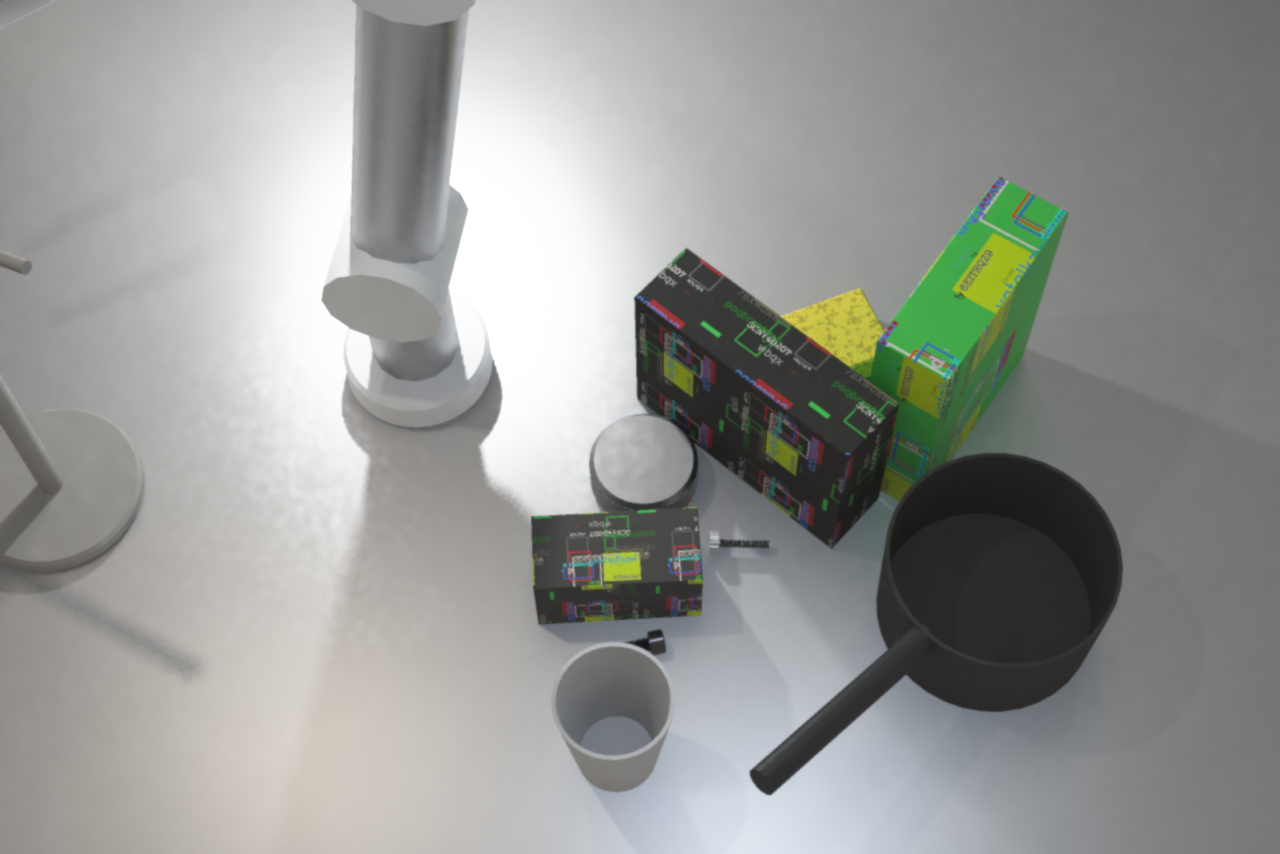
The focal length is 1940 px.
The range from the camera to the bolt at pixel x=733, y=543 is 1.49m.
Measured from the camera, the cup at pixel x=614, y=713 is 1.43m away.
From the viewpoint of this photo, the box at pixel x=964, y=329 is 1.36m away.
